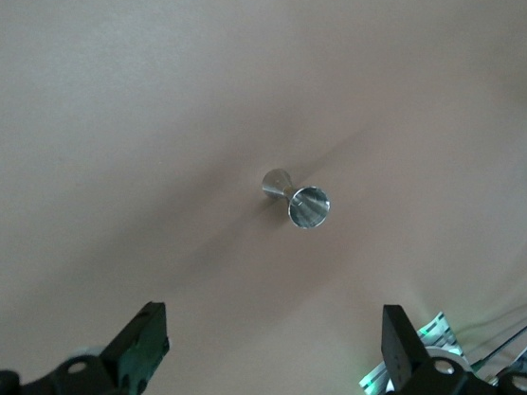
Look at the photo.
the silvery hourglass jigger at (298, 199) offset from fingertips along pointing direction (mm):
241
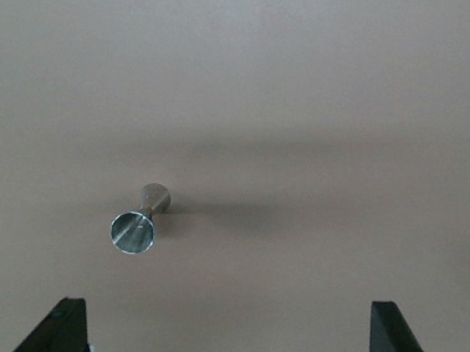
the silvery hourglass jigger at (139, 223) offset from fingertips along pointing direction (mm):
353
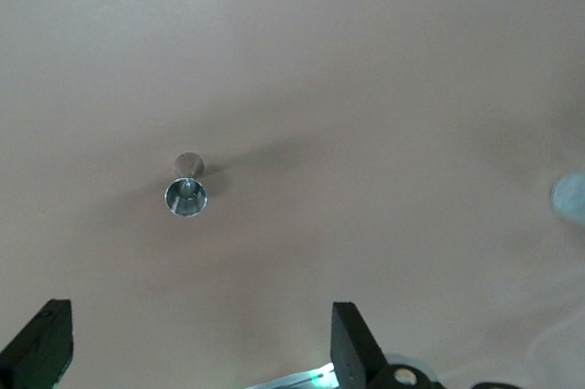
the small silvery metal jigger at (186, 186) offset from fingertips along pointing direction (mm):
355
